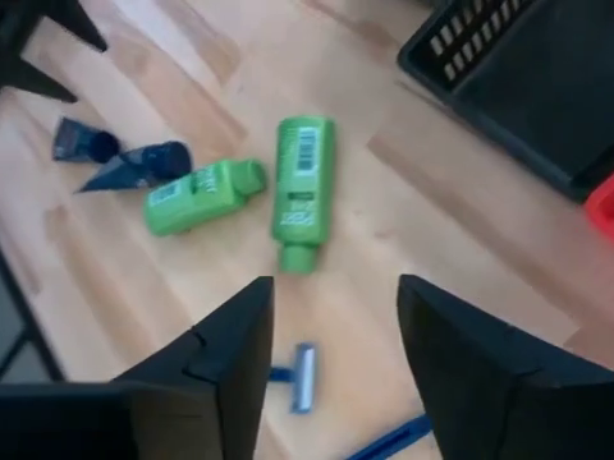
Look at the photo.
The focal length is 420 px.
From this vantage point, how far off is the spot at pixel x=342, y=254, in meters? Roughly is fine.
0.27 m.
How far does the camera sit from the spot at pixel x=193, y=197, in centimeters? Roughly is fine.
Its depth is about 29 cm.
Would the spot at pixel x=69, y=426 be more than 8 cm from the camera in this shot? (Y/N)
N.
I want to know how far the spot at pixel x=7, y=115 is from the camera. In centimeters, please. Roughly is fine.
47 cm, roughly.
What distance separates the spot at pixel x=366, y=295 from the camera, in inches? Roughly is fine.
About 10 in.
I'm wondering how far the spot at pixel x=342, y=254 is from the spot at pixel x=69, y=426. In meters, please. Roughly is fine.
About 0.24 m.
